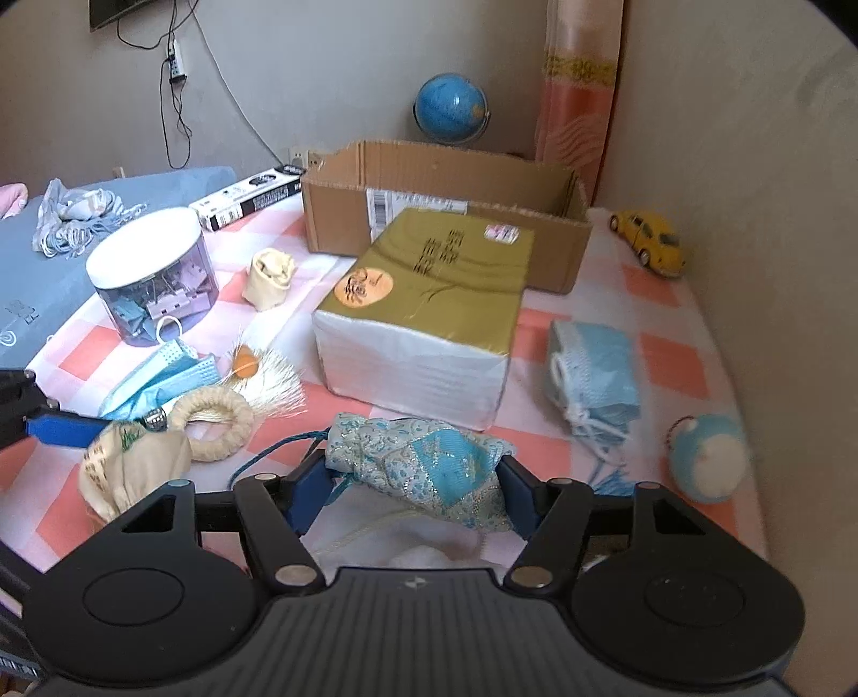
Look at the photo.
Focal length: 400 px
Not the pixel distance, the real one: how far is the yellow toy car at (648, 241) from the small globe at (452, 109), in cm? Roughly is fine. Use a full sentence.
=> As the crow flies, the yellow toy car at (648, 241) to the small globe at (452, 109) is 80 centimetres.
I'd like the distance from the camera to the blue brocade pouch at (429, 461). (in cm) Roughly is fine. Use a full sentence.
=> In camera coordinates, the blue brocade pouch at (429, 461) has a depth of 13 centimetres.
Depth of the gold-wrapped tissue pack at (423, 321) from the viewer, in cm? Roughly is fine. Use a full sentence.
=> The z-distance from the camera to the gold-wrapped tissue pack at (423, 321) is 18 centimetres.
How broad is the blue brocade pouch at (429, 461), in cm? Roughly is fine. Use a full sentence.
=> The blue brocade pouch at (429, 461) is roughly 3 centimetres across.
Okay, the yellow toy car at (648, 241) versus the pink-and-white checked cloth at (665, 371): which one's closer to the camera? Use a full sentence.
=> Of the pink-and-white checked cloth at (665, 371) and the yellow toy car at (648, 241), the one nearer the lens is the pink-and-white checked cloth.
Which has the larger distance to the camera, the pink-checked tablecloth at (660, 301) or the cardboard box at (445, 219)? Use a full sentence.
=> Depth comparison of the pink-checked tablecloth at (660, 301) and the cardboard box at (445, 219): the farther is the pink-checked tablecloth.
